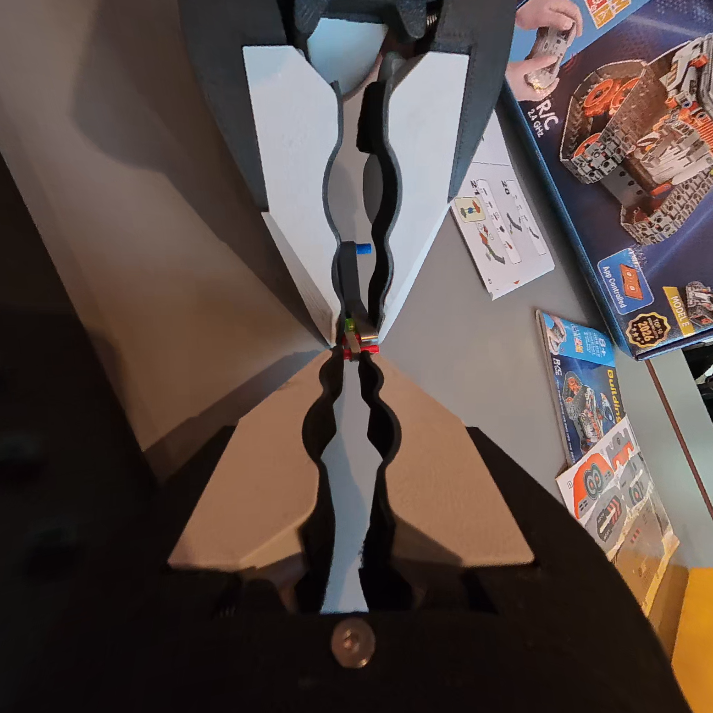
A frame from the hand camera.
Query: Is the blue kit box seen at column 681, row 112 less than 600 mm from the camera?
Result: Yes
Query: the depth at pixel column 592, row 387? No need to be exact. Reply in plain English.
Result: It's about 314 mm away.
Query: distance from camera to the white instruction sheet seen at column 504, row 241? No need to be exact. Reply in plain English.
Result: Estimated at 296 mm.
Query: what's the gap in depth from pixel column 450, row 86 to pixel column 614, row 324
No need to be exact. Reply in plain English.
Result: That's about 221 mm.
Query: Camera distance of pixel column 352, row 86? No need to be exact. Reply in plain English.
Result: Depth: 139 mm.
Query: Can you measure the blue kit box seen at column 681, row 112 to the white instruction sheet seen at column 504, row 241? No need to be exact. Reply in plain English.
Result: I'd say 163 mm.
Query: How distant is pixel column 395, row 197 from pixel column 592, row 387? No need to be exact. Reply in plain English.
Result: Around 274 mm.
